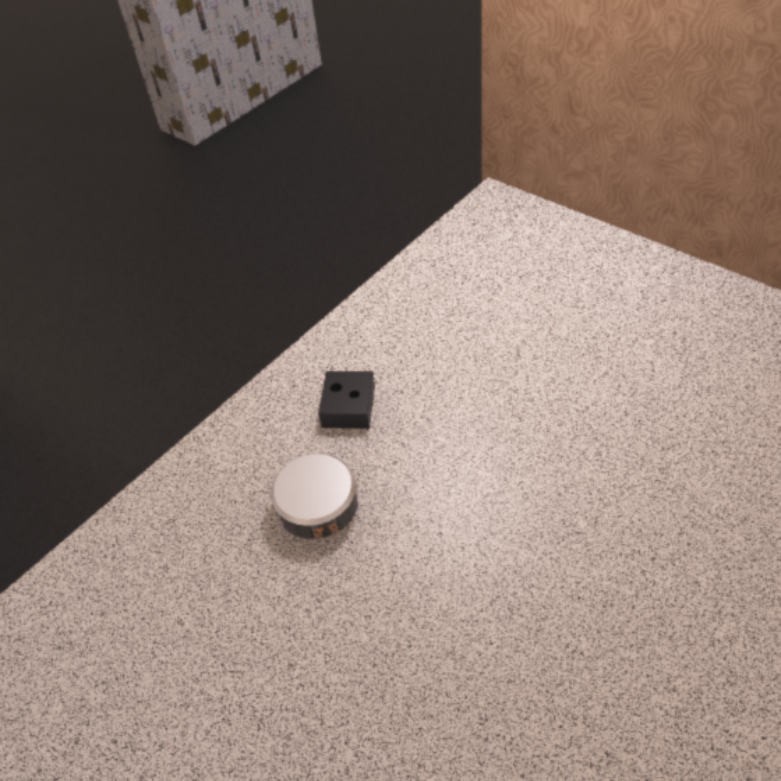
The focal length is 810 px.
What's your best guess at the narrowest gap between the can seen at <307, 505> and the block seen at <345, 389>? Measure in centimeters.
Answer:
5.7 cm
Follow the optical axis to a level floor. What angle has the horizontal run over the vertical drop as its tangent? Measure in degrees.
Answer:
41 degrees
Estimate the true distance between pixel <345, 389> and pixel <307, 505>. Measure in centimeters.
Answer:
15.7 cm
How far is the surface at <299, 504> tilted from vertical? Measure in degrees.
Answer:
90 degrees
